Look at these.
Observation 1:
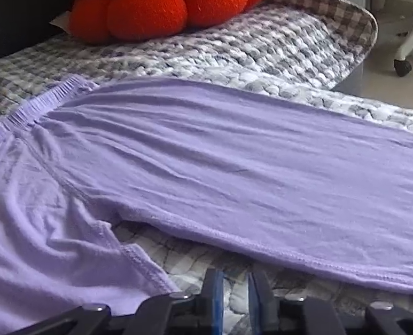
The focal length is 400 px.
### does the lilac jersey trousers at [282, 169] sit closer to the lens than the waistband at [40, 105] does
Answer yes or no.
Yes

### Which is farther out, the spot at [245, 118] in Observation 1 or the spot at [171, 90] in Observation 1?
spot at [171, 90] in Observation 1

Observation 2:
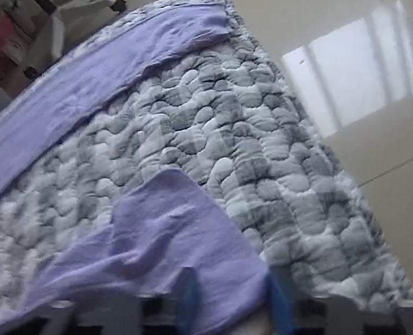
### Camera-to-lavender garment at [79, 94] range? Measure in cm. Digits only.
33

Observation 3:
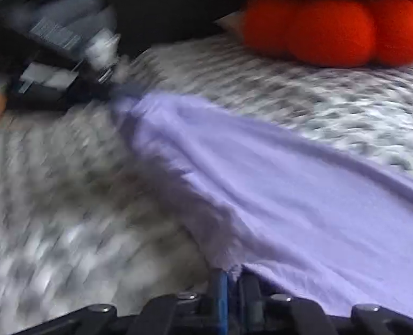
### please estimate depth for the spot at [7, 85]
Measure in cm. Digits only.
28

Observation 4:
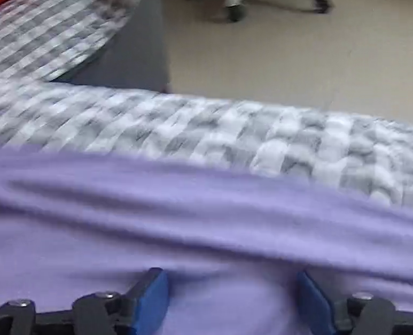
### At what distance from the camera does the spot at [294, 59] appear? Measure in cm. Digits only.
110

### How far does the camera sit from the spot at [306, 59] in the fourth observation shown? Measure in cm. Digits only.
110

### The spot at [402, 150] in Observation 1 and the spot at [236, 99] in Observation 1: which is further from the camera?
spot at [236, 99] in Observation 1

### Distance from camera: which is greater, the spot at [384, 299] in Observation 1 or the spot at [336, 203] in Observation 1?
spot at [336, 203] in Observation 1

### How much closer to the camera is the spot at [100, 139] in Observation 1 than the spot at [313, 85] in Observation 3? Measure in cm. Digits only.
17

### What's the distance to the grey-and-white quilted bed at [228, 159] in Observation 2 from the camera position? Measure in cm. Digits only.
21

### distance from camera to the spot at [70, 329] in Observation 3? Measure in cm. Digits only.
8

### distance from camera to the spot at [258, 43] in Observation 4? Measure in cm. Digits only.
119

